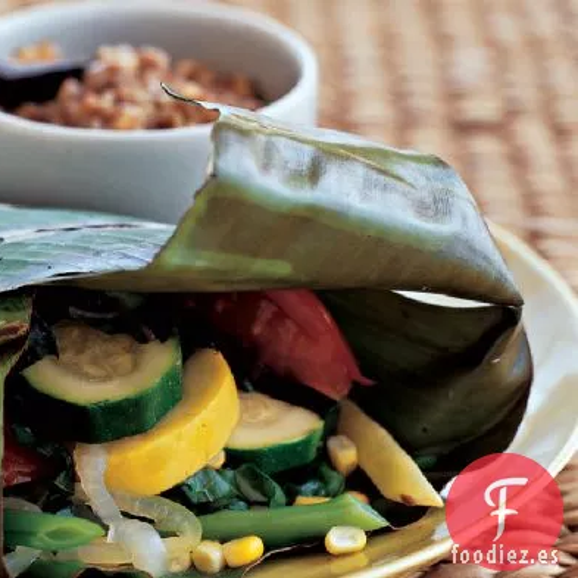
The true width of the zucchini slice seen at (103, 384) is 39mm.
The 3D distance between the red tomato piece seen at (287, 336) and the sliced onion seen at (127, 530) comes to 80mm.
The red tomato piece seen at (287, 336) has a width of 24mm.
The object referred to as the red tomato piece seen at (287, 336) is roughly 54mm long.
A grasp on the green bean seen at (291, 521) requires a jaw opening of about 9mm.
